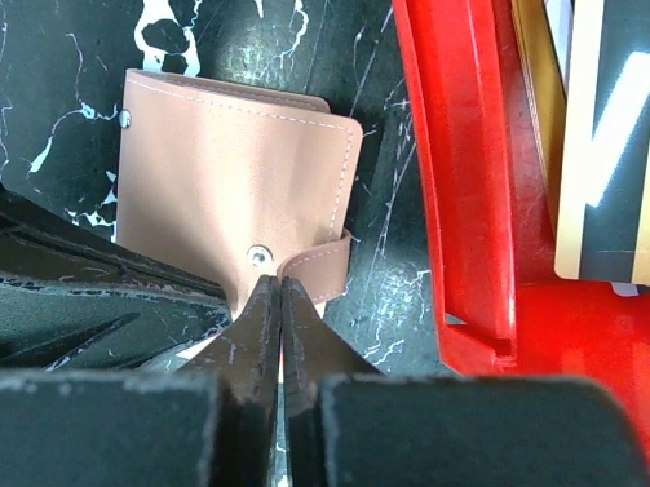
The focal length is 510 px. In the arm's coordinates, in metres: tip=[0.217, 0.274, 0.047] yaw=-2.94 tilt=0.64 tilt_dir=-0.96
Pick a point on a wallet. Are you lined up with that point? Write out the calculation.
Wallet: at (238, 172)
Going straight down, the gripper lands at: (303, 264)
Gap right in the image ≈ -0.021 m
Gap up in the image ≈ 0.031 m
Image right, in the arm's axes = (cos(yaw), sin(yaw)) = (cos(-2.94), sin(-2.94)) = (-0.980, -0.200)
Image up, in the arm's axes = (-sin(yaw), cos(yaw)) = (0.200, -0.980)
Move = gap right * image right + gap up * image up = -0.021 * (-0.980, -0.200) + 0.031 * (0.200, -0.980) = (0.027, -0.026) m
New position = tip + move = (0.217, 0.274) + (0.027, -0.026) = (0.244, 0.248) m
Distance to move = sqrt(0.027^2 + (-0.026)^2) = 0.037 m
Lined up (within 0.02 m)? 0.037 >= 0.02, so no
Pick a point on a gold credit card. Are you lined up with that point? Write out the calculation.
Gold credit card: at (628, 168)
Going straight down, the gripper lands at: (303, 264)
Gap right in the image ≈ 0.087 m
Gap up in the image ≈ 0.038 m
Image right, in the arm's axes = (cos(yaw), sin(yaw)) = (cos(-2.94), sin(-2.94)) = (-0.980, -0.200)
Image up, in the arm's axes = (-sin(yaw), cos(yaw)) = (0.200, -0.980)
Move = gap right * image right + gap up * image up = 0.087 * (-0.980, -0.200) + 0.038 * (0.200, -0.980) = (-0.078, -0.055) m
New position = tip + move = (0.217, 0.274) + (-0.078, -0.055) = (0.139, 0.219) m
Distance to move = sqrt((-0.078)^2 + (-0.055)^2) = 0.095 m
Lined up (within 0.02 m)? 0.095 >= 0.02, so no
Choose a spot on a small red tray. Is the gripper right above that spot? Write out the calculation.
Small red tray: at (499, 187)
Going straight down, the gripper lands at: (303, 264)
Gap right in the image ≈ 0.055 m
Gap up in the image ≈ 0.036 m
Image right, in the arm's axes = (cos(yaw), sin(yaw)) = (cos(-2.94), sin(-2.94)) = (-0.980, -0.200)
Image up, in the arm's axes = (-sin(yaw), cos(yaw)) = (0.200, -0.980)
Move = gap right * image right + gap up * image up = 0.055 * (-0.980, -0.200) + 0.036 * (0.200, -0.980) = (-0.047, -0.046) m
New position = tip + move = (0.217, 0.274) + (-0.047, -0.046) = (0.170, 0.228) m
Distance to move = sqrt((-0.047)^2 + (-0.046)^2) = 0.066 m
Lined up (within 0.02 m)? 0.066 >= 0.02, so no
